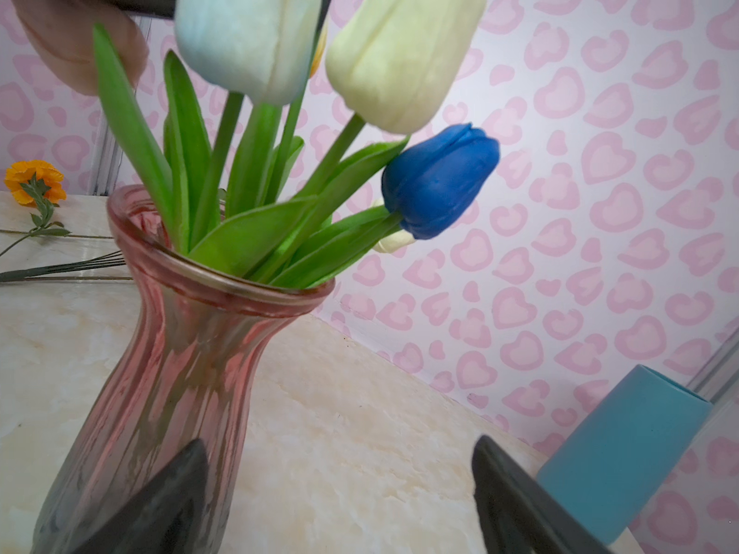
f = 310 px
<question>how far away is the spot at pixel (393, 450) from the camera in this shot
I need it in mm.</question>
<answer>398</answer>
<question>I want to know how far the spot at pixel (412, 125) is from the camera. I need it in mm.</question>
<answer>86</answer>
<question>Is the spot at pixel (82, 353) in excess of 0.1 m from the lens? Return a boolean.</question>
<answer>true</answer>
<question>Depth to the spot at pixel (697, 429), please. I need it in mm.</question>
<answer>399</answer>
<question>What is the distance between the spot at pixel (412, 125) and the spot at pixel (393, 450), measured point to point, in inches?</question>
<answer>15.6</answer>
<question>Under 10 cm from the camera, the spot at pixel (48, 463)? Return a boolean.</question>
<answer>false</answer>
